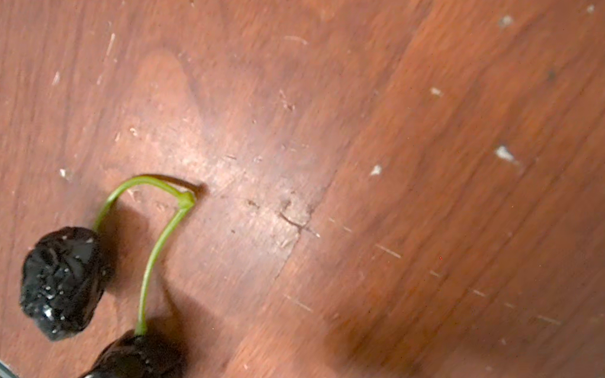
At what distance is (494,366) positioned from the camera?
101 mm

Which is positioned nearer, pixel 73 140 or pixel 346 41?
pixel 346 41

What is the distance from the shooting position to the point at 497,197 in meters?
0.092

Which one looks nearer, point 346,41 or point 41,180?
point 346,41

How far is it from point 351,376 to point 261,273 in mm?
37

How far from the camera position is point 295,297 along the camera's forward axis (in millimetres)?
111

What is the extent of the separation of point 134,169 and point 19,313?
0.257 feet

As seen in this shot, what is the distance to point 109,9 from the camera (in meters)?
0.107

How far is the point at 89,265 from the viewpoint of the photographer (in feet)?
0.347

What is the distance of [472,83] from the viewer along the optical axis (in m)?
0.089

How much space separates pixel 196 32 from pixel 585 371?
0.122 meters

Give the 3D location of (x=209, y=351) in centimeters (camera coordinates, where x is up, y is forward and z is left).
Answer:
(-4.8, 12.3, 2.9)

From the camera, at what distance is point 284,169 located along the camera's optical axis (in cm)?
10.4

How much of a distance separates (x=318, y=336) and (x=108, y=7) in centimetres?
10.2

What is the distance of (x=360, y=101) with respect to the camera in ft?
0.312

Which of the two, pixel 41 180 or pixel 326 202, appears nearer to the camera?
pixel 326 202

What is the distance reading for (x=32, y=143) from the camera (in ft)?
0.406

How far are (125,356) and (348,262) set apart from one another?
0.214 feet

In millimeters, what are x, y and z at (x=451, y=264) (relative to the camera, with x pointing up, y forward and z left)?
(-17, 98, -36)

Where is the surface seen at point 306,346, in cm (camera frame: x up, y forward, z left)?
(-4.2, 11.4, -0.1)

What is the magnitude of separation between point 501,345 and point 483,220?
31 mm
